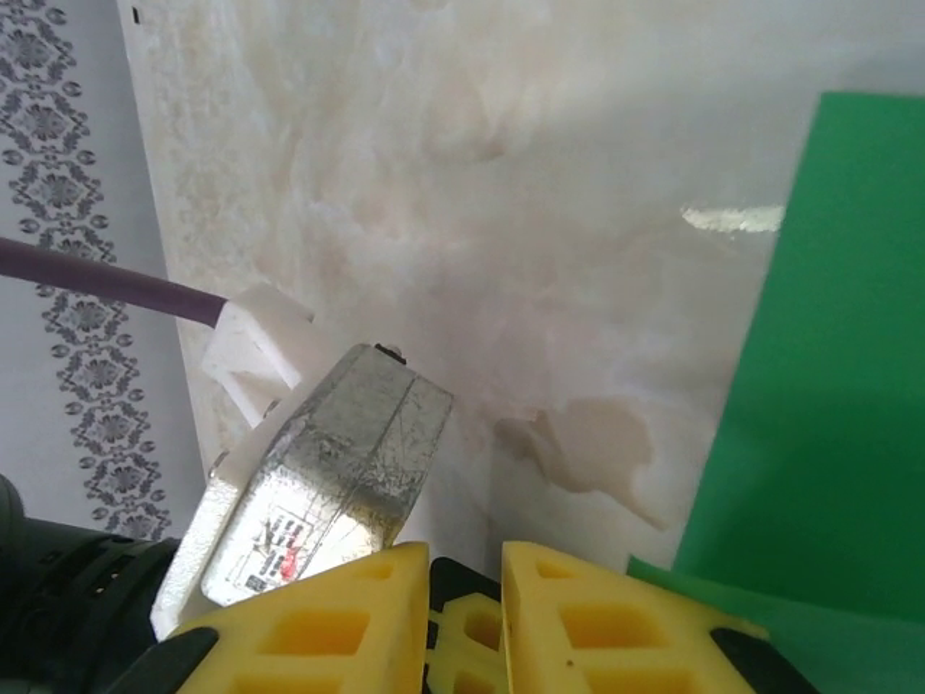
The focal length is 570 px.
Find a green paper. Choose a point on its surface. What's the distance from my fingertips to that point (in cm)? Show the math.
Where the fingertips would meet: at (466, 568), depth: about 9.3 cm
Green paper: at (807, 513), depth: about 9.5 cm
Ahead = object depth - fingertip depth = 9.5 - 9.3 = 0.2 cm
Right of the fingertips: about 5.7 cm
Down from the fingertips: about -0.8 cm
Straight-line distance = sqrt(ahead^2 + right^2 + down^2) = sqrt(0.2^2 + 5.7^2 + (-0.8)^2) = 5.8 cm
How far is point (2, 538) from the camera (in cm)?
15.0
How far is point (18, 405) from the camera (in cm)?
52.2
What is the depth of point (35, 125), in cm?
48.8
